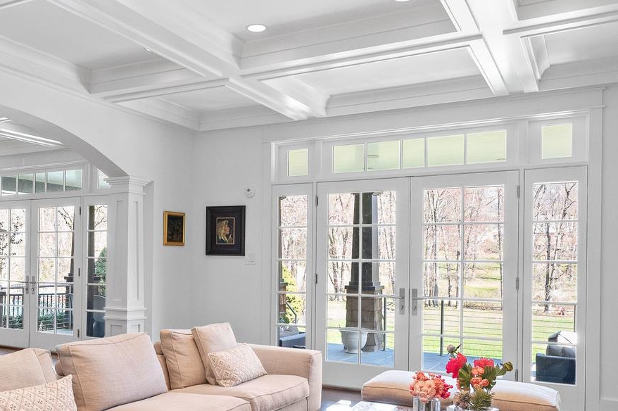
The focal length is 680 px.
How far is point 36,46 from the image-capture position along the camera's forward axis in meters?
4.83

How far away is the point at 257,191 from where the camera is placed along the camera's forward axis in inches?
271

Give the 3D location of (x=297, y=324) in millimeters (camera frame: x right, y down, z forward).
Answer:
(-135, 1179, 6678)

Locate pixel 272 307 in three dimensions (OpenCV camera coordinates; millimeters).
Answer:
(-378, 1027, 6708)

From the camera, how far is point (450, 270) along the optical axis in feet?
20.0

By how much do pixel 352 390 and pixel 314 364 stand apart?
1443 mm

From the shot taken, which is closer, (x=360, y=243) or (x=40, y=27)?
(x=40, y=27)

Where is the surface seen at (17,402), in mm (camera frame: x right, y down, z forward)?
(-1311, 888, 2860)

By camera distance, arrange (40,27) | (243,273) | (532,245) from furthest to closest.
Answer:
(243,273) → (532,245) → (40,27)

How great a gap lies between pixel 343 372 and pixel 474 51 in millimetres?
3176

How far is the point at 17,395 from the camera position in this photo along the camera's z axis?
2.89 meters

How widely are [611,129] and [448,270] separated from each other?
64.5 inches

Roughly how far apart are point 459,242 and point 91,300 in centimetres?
424

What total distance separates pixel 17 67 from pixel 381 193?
3333 millimetres

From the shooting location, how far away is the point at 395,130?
6328mm

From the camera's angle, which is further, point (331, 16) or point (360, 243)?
point (360, 243)

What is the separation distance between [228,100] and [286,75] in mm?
1431

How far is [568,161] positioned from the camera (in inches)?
228

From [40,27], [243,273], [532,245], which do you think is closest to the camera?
[40,27]

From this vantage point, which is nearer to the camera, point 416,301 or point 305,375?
point 305,375

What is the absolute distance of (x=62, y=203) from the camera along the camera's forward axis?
7987 millimetres

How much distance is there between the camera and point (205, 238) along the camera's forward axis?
7.08 m

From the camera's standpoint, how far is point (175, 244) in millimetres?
6865
